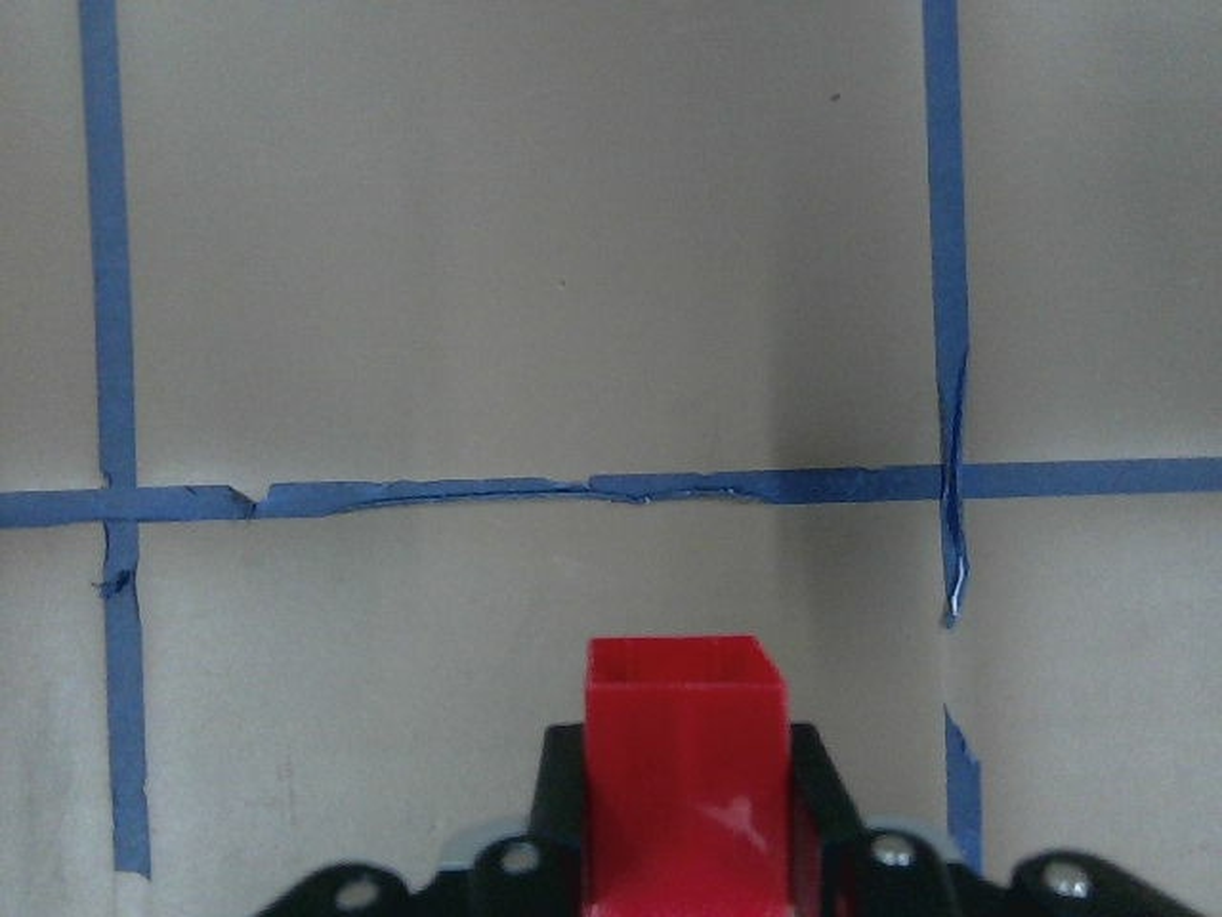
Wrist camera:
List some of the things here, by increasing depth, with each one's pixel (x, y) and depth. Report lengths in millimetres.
1. blue tape strip: [121, 545], 248 mm
2. blue tape strip: [944, 111], 253 mm
3. blue tape strip: [965, 822], 257 mm
4. blue tape strip: [1140, 476], 257 mm

